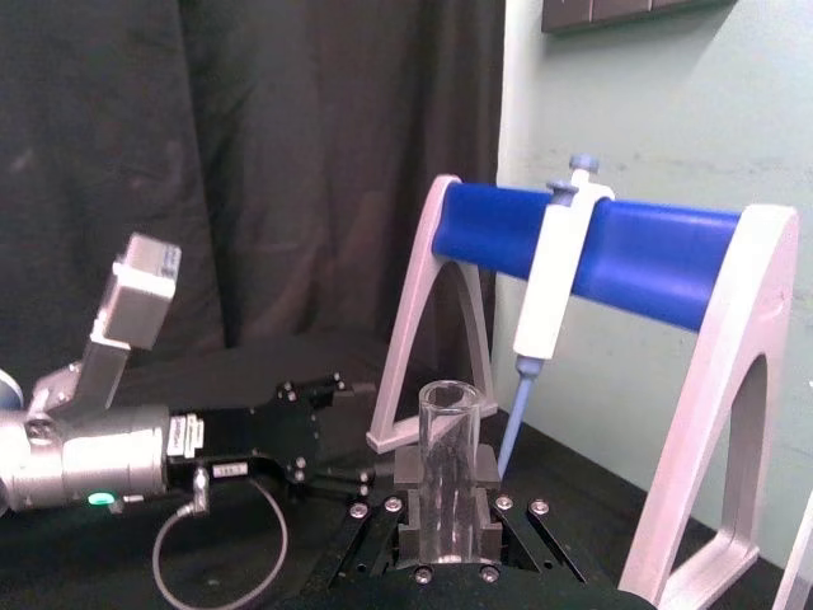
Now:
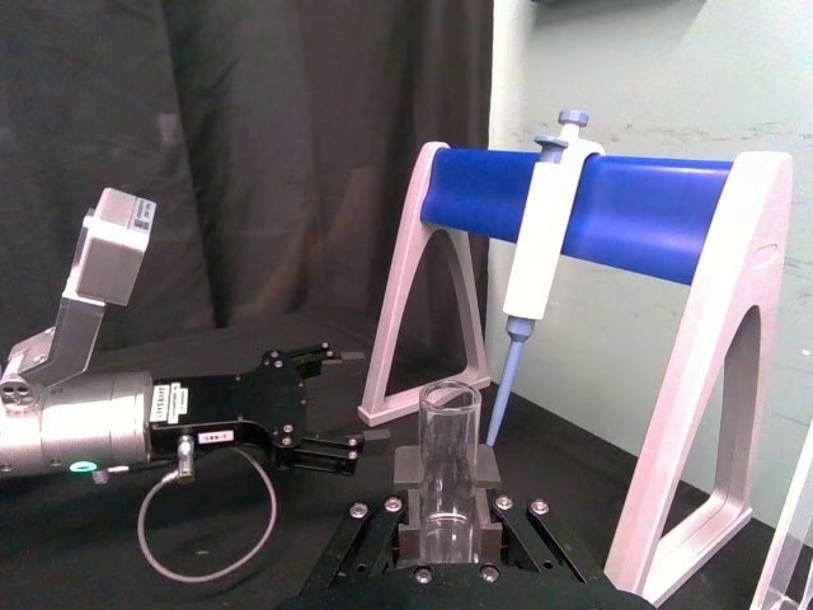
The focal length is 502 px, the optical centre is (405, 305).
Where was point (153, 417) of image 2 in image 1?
[170, 450]
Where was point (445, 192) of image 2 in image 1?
[456, 226]
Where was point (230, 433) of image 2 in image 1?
[244, 467]
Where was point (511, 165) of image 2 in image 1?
[521, 204]
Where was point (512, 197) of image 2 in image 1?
[522, 235]
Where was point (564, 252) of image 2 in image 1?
[574, 292]
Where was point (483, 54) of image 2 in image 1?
[493, 81]
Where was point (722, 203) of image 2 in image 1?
[730, 254]
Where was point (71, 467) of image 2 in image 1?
[90, 499]
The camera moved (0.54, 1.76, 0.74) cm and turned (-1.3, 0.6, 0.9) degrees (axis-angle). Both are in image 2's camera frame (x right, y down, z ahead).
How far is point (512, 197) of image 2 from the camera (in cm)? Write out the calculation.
In image 1: (522, 235)
Lens distortion: small
With the camera's turn undone = (522, 235) rotated by (1.3, -0.6, -0.9) degrees = (516, 222)
Shift in y = 222 − 197 = 25 px
Pixels from centre = 222 − 305 = -83 px
Depth = (focal length × move down − pixels from centre × move ahead) ÷ shift = (502 × 1.76 − (-83) × 0.74) ÷ 25 = (883.52 − (-61.42)) ÷ 25 = 944.94 ÷ 25 = 37.8 cm
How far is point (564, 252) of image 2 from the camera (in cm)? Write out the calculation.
In image 1: (574, 292)
Lens distortion: small
With the camera's turn undone = (574, 292) rotated by (1.3, -0.6, -0.9) degrees = (568, 278)
Shift in y = 278 − 252 = 26 px
Pixels from centre = 278 − 305 = -27 px
Depth = (focal length × move down − pixels from centre × move ahead) ÷ shift = (502 × 1.76 − (-27) × 0.74) ÷ 26 = (883.52 − (-19.98)) ÷ 26 = 903.5 ÷ 26 = 34.8 cm
